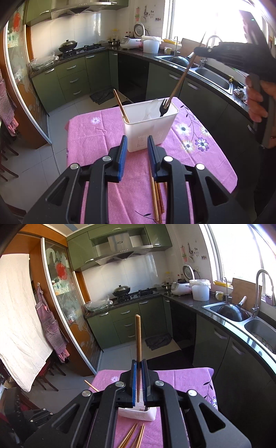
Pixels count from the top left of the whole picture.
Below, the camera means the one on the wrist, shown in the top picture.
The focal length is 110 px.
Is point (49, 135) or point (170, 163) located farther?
point (49, 135)

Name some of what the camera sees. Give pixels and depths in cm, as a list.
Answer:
- black fork (163, 110): 30.2 cm
- pink flowered tablecloth (89, 137): 37.0 cm
- white utensil basket (150, 127): 26.1 cm

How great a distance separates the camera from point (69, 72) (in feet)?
4.027

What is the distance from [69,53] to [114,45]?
0.795 m

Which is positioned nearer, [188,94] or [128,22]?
[188,94]

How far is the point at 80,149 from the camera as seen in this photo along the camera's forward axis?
1.072 ft

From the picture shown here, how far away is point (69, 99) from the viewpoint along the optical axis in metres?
1.483

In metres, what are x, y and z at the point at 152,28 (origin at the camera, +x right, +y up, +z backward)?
(0.241, 1.316, -1.242)

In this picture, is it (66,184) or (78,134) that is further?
(78,134)

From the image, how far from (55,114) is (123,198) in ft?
5.873

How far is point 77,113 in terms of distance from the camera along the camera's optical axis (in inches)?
57.15

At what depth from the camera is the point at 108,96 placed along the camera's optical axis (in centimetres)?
176.8

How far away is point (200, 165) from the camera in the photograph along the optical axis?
2.58 inches

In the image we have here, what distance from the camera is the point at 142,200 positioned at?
224 millimetres

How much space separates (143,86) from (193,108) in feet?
2.078

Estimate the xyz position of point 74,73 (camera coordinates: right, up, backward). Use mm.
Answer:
(-924, 587, -1298)

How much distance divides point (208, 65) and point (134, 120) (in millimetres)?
1208

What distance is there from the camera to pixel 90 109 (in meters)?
1.529
